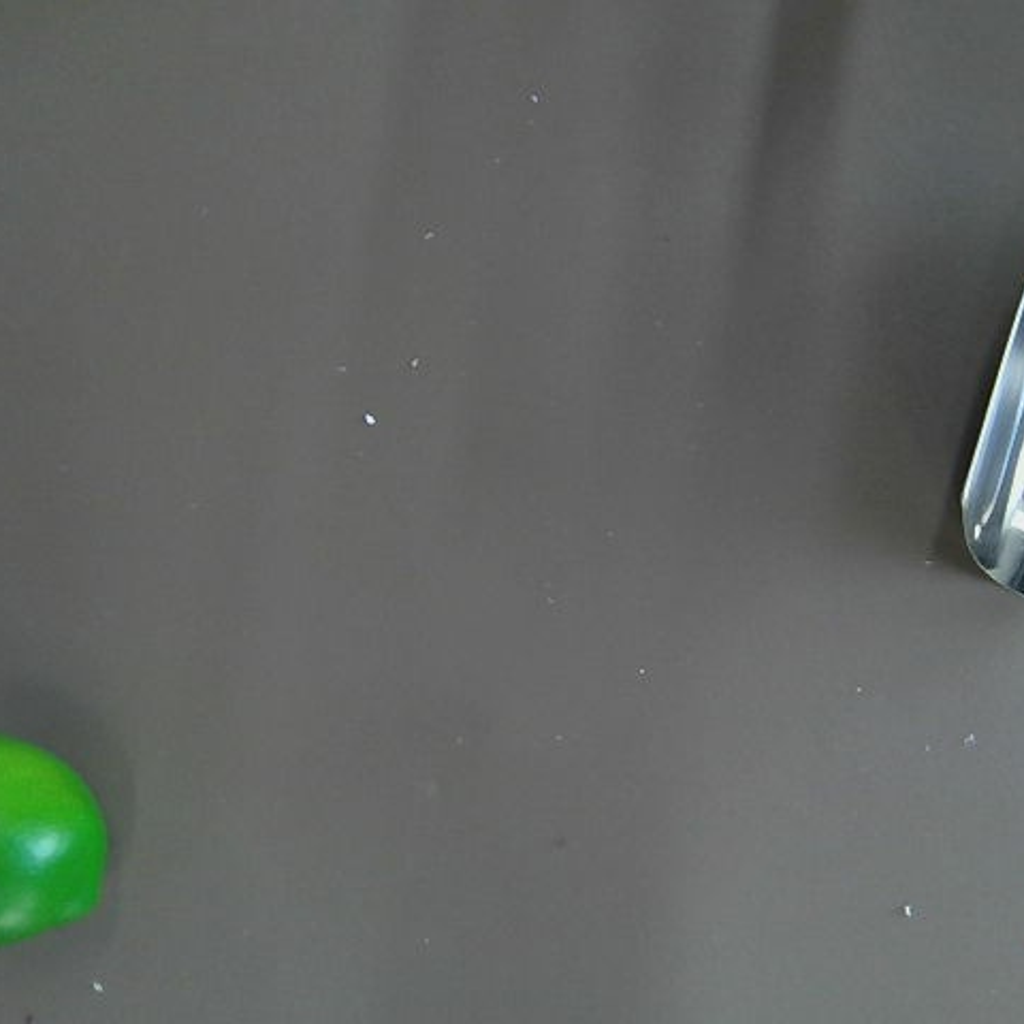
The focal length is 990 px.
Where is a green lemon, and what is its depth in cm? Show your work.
Position in the image: (3, 839)
Opposite edges: (13, 739), (13, 941)
Span in the image = 941 - 739 = 202 px
Actual span ~ 5.7 cm
Distance = focal length * actual span / span in the image = 990 * 5.7 / 202 = 27.9 cm
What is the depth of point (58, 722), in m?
0.32
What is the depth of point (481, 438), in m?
0.32
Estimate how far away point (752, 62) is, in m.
0.32
